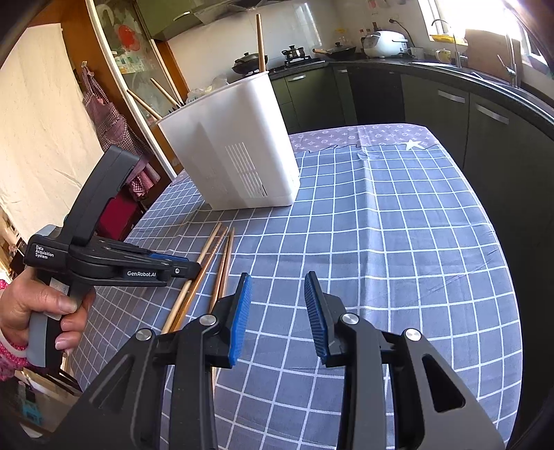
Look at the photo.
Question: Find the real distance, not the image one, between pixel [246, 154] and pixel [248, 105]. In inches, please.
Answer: Roughly 2.3 inches.

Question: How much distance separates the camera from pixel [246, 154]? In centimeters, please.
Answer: Roughly 21.9 centimeters.

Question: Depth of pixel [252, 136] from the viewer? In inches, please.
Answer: Roughly 7.9 inches.

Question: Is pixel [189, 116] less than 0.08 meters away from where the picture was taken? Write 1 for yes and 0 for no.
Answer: 0

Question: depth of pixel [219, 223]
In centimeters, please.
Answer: Roughly 28.7 centimeters.

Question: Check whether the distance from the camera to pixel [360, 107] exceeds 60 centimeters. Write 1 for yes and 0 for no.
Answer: 1

